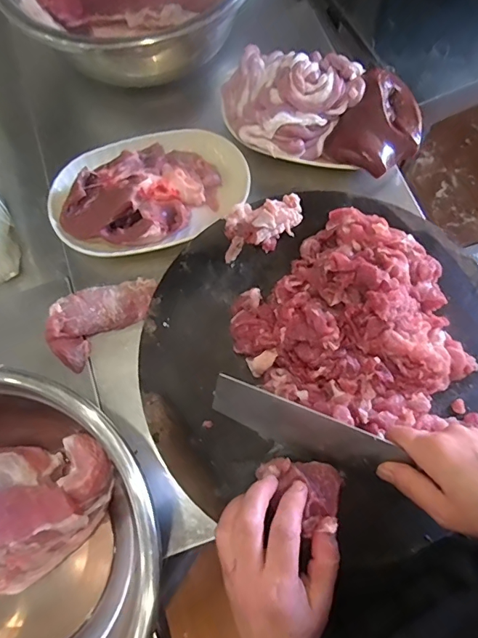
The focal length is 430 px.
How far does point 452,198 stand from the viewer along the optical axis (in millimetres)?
1344

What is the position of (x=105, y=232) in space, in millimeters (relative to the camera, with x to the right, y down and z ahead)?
(-142, -92, 463)

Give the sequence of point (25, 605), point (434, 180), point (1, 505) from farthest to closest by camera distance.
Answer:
point (434, 180) → point (25, 605) → point (1, 505)

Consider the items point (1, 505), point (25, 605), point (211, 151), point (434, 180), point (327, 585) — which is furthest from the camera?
point (434, 180)

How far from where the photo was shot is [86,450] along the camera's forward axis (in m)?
0.369

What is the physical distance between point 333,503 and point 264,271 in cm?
21.9

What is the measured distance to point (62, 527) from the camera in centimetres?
33.1

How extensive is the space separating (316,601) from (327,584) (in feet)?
0.044

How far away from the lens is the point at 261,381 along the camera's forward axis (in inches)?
15.41

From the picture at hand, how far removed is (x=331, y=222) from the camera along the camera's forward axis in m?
0.430

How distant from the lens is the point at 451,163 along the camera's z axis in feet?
4.562

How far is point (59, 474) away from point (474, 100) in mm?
721

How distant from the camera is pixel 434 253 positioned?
0.440 m

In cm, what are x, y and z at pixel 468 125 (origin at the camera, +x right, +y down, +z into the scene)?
(72.9, -61.5, 138.2)

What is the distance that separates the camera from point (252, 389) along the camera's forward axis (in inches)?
13.94

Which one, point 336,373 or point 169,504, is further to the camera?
point 169,504

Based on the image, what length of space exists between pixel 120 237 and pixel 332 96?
274 millimetres

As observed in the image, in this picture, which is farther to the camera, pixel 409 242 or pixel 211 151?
pixel 211 151

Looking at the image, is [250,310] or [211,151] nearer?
[250,310]

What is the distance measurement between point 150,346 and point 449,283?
297 millimetres

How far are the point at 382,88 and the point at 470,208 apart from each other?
3.345 ft

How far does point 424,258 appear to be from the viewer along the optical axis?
15.68 inches

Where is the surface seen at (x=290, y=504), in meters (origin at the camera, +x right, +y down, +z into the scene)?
(0.038, 0.136, 0.317)
